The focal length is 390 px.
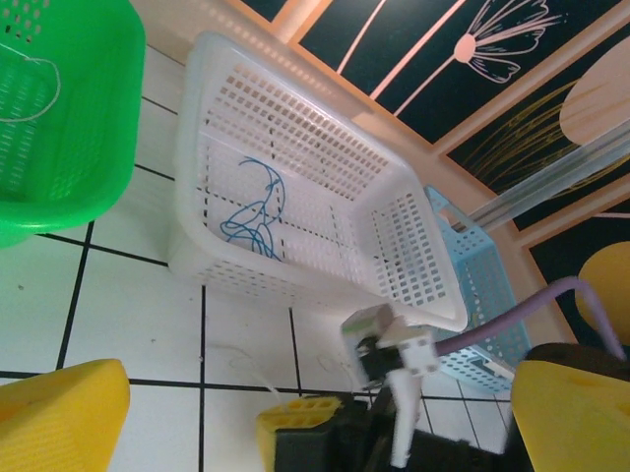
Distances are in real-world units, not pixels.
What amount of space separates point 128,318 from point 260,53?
0.374 metres

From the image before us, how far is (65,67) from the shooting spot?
1.102 ft

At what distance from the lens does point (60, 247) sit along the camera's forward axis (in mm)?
284

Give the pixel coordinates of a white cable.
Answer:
(246, 369)

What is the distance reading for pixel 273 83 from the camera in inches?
16.92

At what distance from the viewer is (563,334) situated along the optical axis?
0.703 meters

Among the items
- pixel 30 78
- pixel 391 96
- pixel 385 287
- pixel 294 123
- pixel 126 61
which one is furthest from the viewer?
pixel 391 96

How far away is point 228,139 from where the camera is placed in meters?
0.464

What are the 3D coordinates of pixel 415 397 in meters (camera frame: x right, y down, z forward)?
(0.055, 0.085, 0.206)

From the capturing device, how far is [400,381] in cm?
20.2

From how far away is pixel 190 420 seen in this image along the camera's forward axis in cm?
28.4

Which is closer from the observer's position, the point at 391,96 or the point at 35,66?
the point at 35,66

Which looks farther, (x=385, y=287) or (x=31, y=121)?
(x=385, y=287)

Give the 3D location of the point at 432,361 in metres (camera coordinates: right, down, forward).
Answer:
(0.059, 0.061, 0.192)

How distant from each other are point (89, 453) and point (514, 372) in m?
0.532

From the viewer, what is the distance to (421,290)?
474mm

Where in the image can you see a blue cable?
(252, 211)

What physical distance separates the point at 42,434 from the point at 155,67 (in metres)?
0.479

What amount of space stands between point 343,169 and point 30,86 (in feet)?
1.160
